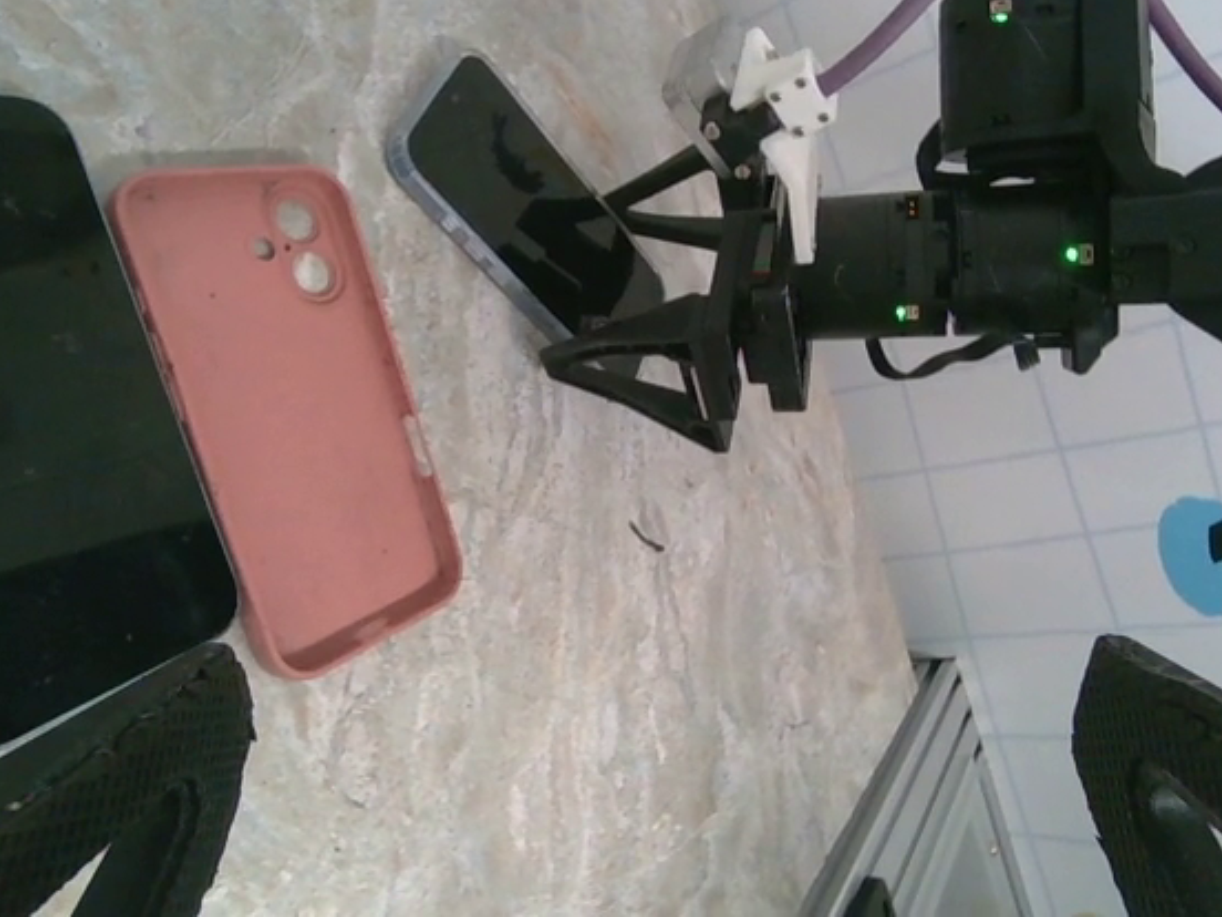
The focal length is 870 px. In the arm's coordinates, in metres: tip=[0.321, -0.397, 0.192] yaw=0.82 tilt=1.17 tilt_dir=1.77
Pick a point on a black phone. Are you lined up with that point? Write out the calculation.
Black phone: at (56, 430)
Spot straight below the gripper: (33, 709)
Error right in the picture ≈ -0.009 m, ignoring height (the point only appears right of the landing spot because of the viewpoint)
Error up in the picture ≈ 0.063 m
Picture right, in the arm's axes = (cos(yaw), sin(yaw)) = (cos(0.82), sin(0.82)) = (0.682, 0.731)
Picture up, in the arm's axes = (-sin(yaw), cos(yaw)) = (-0.731, 0.682)
Move = error right × picture right + error up × picture up = -0.009 × (0.682, 0.731) + 0.063 × (-0.731, 0.682) = (-0.052, 0.036) m
New position = tip + move = (0.321, -0.397) + (-0.052, 0.036) = (0.269, -0.361) m
Length of the move = √((-0.052)² + 0.036²) = 0.063 m
Lined up (within 0.02 m)? 0.063 ≥ 0.02, so no
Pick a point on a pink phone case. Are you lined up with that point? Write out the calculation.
Pink phone case: at (288, 419)
Spot straight below the gripper: (33, 709)
Error right in the picture ≈ 0.052 m
Error up in the picture ≈ 0.084 m
Picture right, in the arm's axes = (cos(yaw), sin(yaw)) = (cos(0.82), sin(0.82)) = (0.682, 0.731)
Picture up, in the arm's axes = (-sin(yaw), cos(yaw)) = (-0.731, 0.682)
Move = error right × picture right + error up × picture up = 0.052 × (0.682, 0.731) + 0.084 × (-0.731, 0.682) = (-0.026, 0.095) m
New position = tip + move = (0.321, -0.397) + (-0.026, 0.095) = (0.295, -0.302) m
Length of the move = √((-0.026)² + 0.095²) = 0.098 m
Lined up (within 0.02 m)? 0.098 ≥ 0.02, so no
